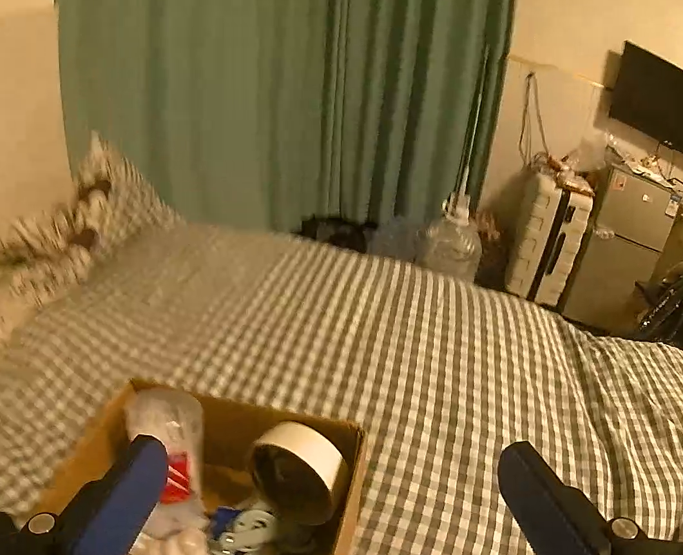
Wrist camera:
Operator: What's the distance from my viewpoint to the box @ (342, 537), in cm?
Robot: 21.5 centimeters
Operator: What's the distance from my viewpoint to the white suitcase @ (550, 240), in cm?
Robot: 160.7 centimeters
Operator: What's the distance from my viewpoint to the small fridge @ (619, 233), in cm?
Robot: 149.2 centimeters
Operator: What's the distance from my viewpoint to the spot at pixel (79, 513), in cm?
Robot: 6.0 centimeters
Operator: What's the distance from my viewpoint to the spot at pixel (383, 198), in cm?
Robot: 230.5 centimeters
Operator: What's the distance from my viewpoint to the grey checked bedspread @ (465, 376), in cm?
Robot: 46.2 centimeters
